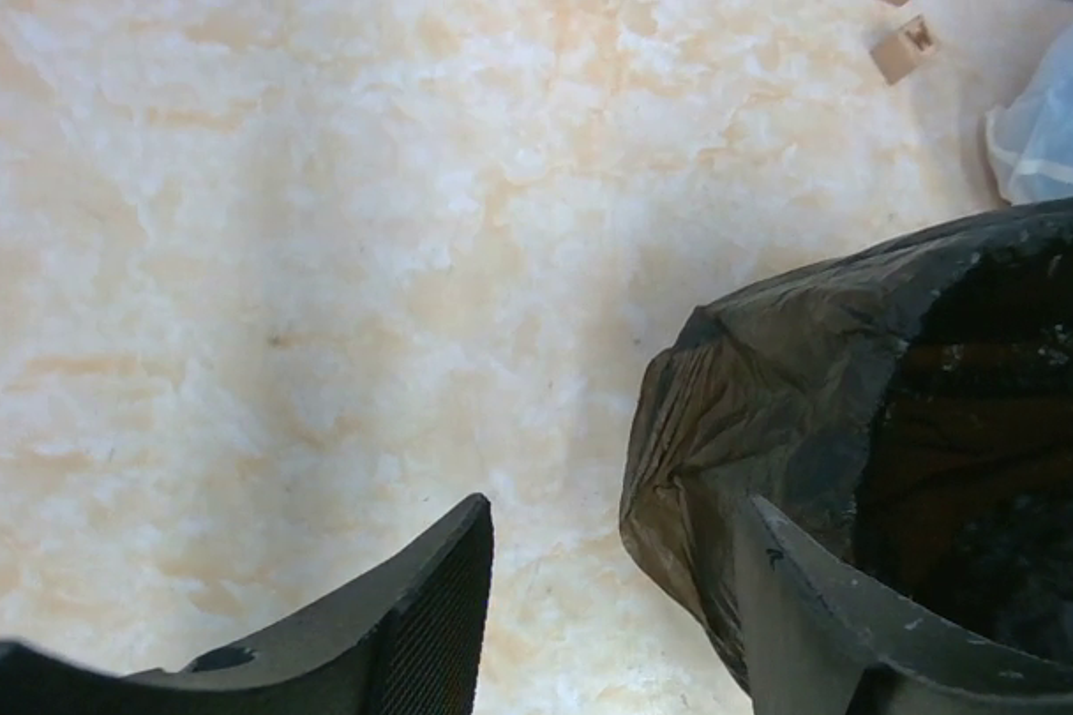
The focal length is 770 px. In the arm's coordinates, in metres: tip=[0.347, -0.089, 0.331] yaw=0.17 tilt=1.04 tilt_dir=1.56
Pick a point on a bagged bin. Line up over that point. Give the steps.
Bagged bin: at (1024, 353)
Going straight down, the gripper lands at: (449, 524)
Offset right in the picture ≈ 0.247 m
Offset up in the picture ≈ 0.080 m
Picture right, in the arm's axes = (cos(yaw), sin(yaw)) = (cos(0.17), sin(0.17)) = (0.986, 0.169)
Picture up, in the arm's axes = (-sin(yaw), cos(yaw)) = (-0.169, 0.986)
Move = offset right * picture right + offset up * picture up = 0.247 * (0.986, 0.169) + 0.080 * (-0.169, 0.986) = (0.230, 0.121) m
Target = tip + move = (0.347, -0.089) + (0.230, 0.121) = (0.577, 0.032) m
Length of the move = sqrt(0.230^2 + 0.121^2) = 0.260 m
Lined up before the move (within 0.02 m)? 0.260 >= 0.02, so no
